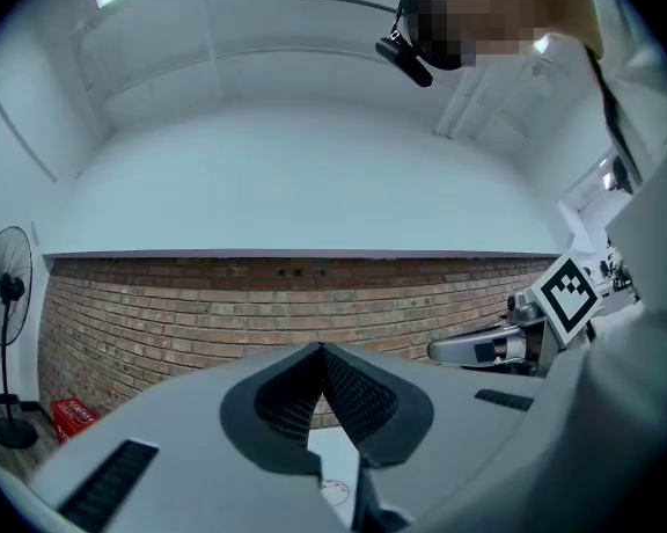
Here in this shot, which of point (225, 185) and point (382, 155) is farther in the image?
point (382, 155)

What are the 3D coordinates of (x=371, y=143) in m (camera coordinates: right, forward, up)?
(0.298, 1.151, 0.949)

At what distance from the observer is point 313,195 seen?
856mm

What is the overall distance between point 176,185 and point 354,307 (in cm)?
122.3

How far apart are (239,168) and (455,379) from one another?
1174 mm

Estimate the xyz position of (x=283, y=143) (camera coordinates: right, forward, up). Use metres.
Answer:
(-0.338, 0.991, 0.834)

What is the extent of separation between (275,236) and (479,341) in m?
0.749

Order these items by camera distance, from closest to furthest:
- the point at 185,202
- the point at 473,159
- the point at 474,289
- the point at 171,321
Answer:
the point at 171,321
the point at 185,202
the point at 474,289
the point at 473,159

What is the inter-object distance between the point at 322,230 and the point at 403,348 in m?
0.690

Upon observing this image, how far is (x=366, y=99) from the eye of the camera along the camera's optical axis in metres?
1.404

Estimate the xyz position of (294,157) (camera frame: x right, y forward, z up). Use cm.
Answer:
(-24.0, 95.2, 68.1)

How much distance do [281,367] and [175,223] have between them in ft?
3.299

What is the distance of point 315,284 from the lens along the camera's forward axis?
837 millimetres

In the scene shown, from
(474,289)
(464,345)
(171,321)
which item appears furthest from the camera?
(474,289)

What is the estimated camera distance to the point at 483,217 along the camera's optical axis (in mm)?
1080

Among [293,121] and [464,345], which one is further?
[293,121]

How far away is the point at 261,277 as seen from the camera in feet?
2.641

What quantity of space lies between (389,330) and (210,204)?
1.096m

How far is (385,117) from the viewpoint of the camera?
1406 mm

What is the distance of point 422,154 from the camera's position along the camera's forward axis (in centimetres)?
123.4

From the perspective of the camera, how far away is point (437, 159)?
1256 mm

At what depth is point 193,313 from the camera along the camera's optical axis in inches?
26.97

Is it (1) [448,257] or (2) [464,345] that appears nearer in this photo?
(2) [464,345]
